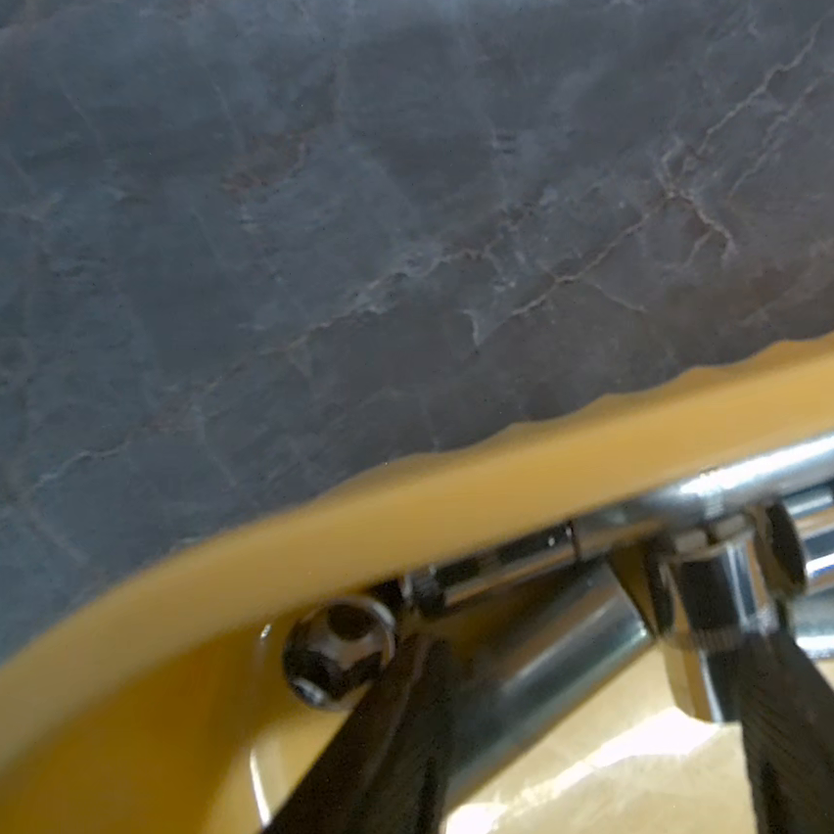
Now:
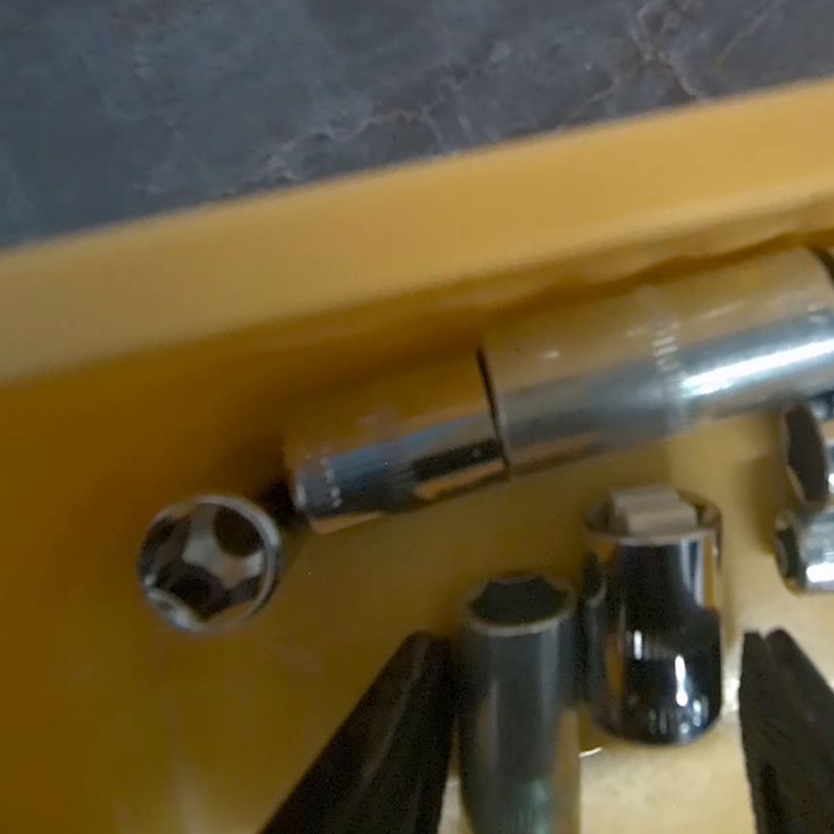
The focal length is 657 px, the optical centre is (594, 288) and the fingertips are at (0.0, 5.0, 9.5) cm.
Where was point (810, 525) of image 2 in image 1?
[796, 602]
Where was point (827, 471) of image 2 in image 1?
[804, 560]
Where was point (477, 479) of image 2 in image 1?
[551, 561]
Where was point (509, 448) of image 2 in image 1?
[580, 538]
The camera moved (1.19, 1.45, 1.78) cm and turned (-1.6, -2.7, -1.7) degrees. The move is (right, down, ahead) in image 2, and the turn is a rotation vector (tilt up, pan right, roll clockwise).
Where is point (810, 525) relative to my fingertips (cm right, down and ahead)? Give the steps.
In image 1: (796, 602)
Lens distortion: small, but non-square pixels can throw off triangulation
Estimated depth ≈ 9.3 cm
Right of the camera ≈ 3.1 cm
Down from the camera ≈ 3.1 cm
From the fingertips = (right, down, depth) − fingertips = (3.1, 3.1, 9.3) − (0.0, 5.0, 9.5) = (3.1, -1.9, -0.2) cm
Would closing now pinch that exact spot? maybe
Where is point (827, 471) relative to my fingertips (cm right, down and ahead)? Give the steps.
In image 1: (804, 560)
Lens distortion: small, but non-square pixels can throw off triangulation
Estimated depth ≈ 9.0 cm
Right of the camera ≈ 3.2 cm
Down from the camera ≈ 2.3 cm
From the fingertips = (right, down, depth) − fingertips = (3.2, 2.3, 9.0) − (0.0, 5.0, 9.5) = (3.2, -2.7, -0.5) cm
Would closing now pinch that exact spot? no
